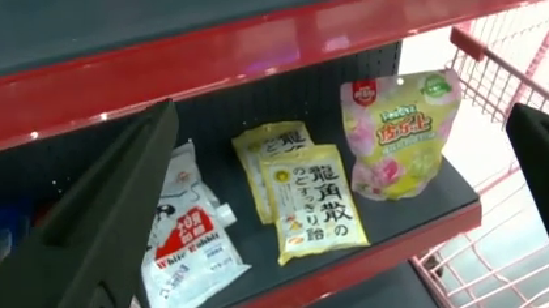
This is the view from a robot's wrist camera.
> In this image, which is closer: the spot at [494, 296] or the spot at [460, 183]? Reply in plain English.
Should be the spot at [460, 183].
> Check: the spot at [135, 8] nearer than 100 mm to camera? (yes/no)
no
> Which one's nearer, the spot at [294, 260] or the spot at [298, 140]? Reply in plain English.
Looks like the spot at [294, 260].
